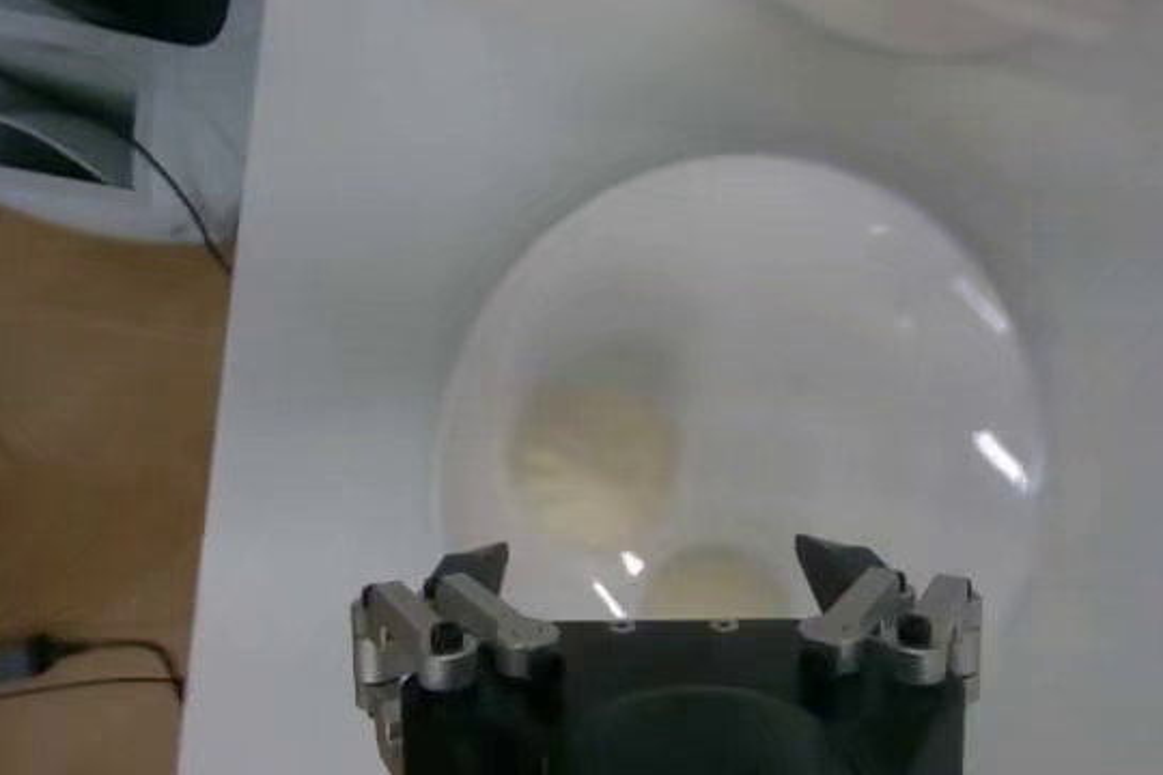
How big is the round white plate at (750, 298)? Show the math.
Real span ≈ 30.1 cm
Edges: (450, 382), (1032, 393)
Apparent span = √((1032 − 450)² + (393 − 382)²) = 582 px
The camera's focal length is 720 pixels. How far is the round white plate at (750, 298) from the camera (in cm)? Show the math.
Depth = focal length × real span ÷ apparent span = 720 × 30.1 ÷ 582 = 37.2 cm
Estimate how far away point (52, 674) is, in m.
1.058
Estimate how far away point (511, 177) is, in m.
0.348
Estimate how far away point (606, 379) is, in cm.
35.8
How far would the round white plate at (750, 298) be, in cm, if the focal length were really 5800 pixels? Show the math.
Depth = focal length × real span ÷ apparent span = 5800 × 30.1 ÷ 582 = 300.0 cm
